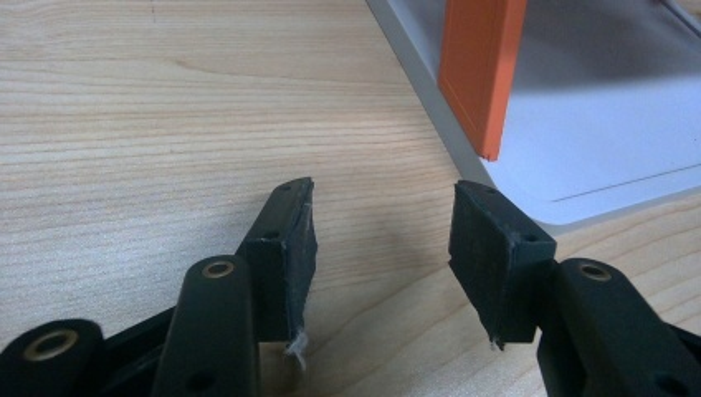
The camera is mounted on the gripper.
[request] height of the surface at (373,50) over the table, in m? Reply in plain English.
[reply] Its height is 0.000m.
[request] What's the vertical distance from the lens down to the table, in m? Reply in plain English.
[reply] The camera is at 0.102m.
